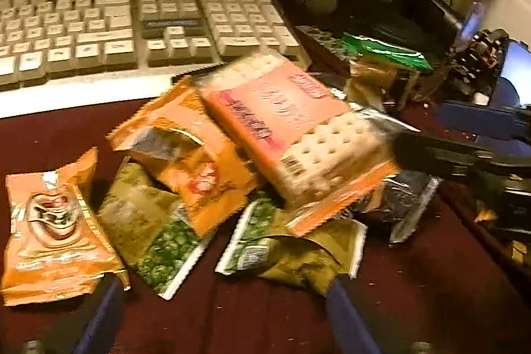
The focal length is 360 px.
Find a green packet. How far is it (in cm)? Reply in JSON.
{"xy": [145, 223], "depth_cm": 17.0}
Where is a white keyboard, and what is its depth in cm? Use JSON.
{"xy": [87, 30], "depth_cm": 27.3}
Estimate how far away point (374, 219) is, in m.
0.20
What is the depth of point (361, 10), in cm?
38.8
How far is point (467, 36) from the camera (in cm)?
24.0
